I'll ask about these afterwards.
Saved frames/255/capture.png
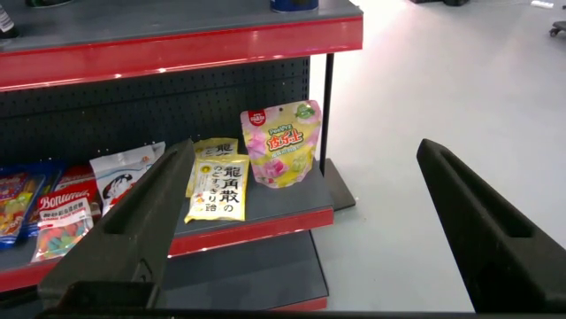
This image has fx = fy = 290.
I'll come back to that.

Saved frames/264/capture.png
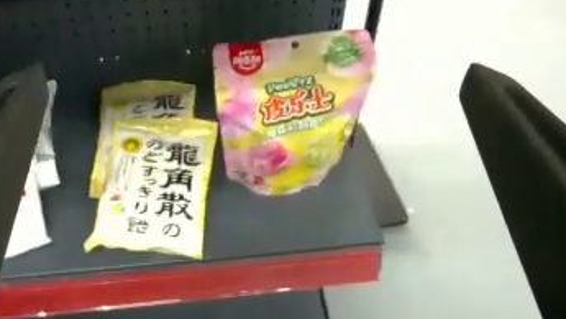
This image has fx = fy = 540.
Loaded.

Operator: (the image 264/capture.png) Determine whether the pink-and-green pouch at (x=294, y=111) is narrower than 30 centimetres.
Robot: Yes.
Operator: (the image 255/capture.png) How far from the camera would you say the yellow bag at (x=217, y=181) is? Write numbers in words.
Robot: Sixty-nine centimetres.
